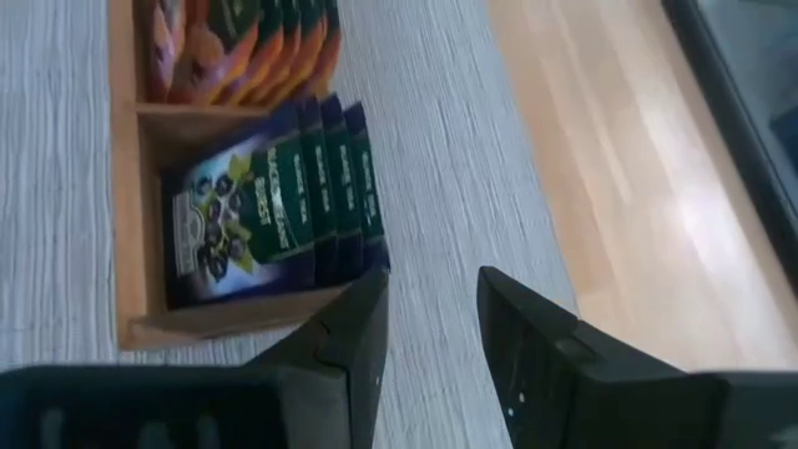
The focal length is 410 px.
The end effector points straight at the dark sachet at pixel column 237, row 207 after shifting 67 mm left and 12 mm up.
